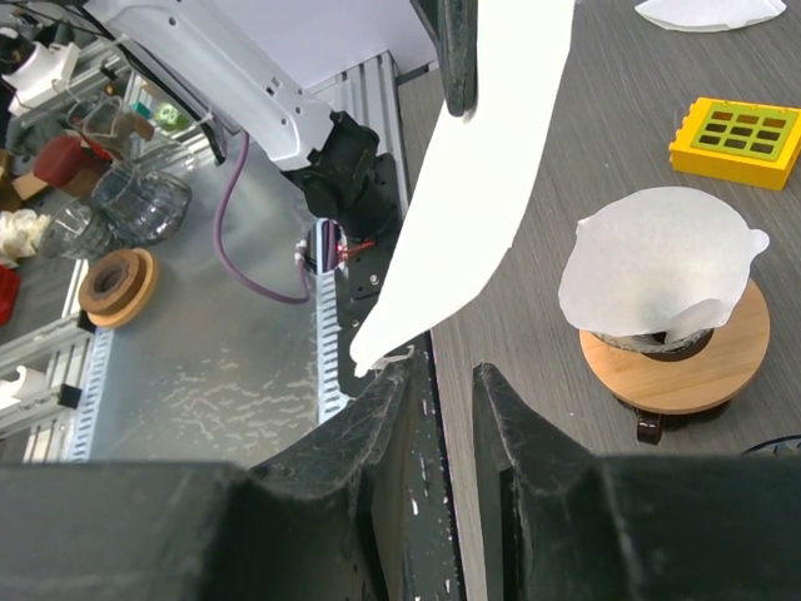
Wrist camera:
[request] Would a 6 cm slot accommodate the small yellow block at column 737, row 144 widthwise?
[reply] No.
[request] depth of the small yellow block at column 737, row 144
(in centimeters)
[reply] ~47.1 cm.
